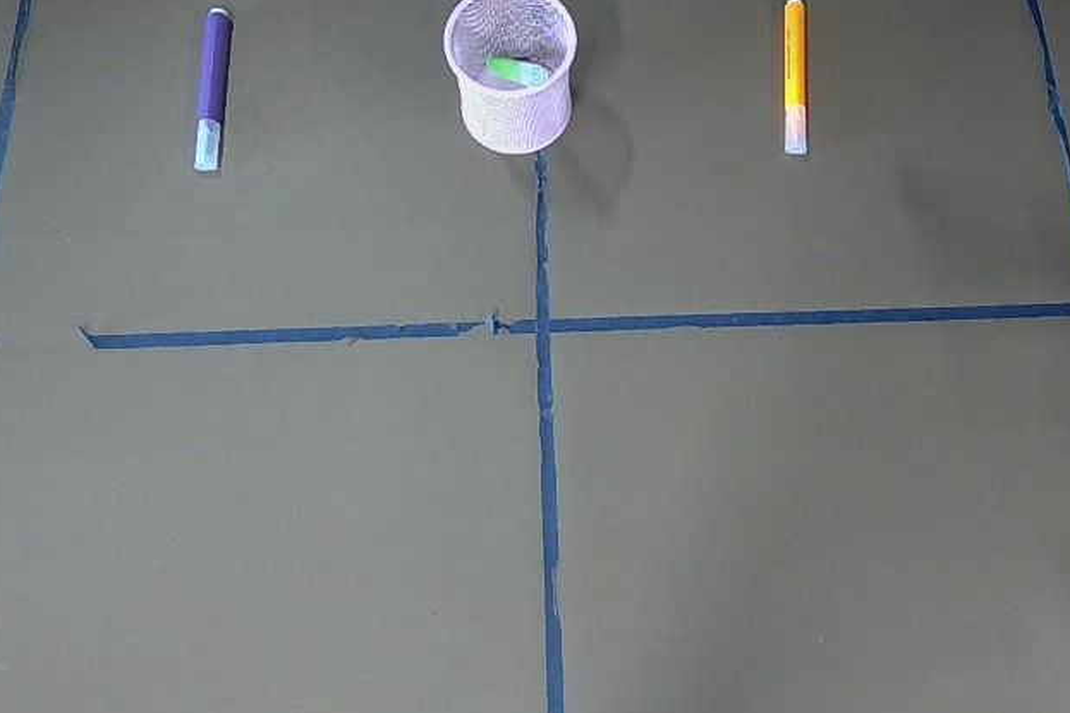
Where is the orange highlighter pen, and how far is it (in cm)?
(796, 12), 94.1 cm
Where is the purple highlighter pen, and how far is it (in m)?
(215, 78), 0.892 m
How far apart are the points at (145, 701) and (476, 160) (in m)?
0.413
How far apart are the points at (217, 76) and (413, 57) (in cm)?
14.6
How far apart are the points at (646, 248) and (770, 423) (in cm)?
15.2
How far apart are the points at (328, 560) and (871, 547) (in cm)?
35.3
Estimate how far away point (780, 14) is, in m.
0.946
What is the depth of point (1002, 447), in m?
0.812
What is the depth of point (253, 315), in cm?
82.6
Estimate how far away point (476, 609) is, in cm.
75.6
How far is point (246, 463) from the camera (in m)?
0.787
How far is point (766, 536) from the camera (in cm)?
78.2
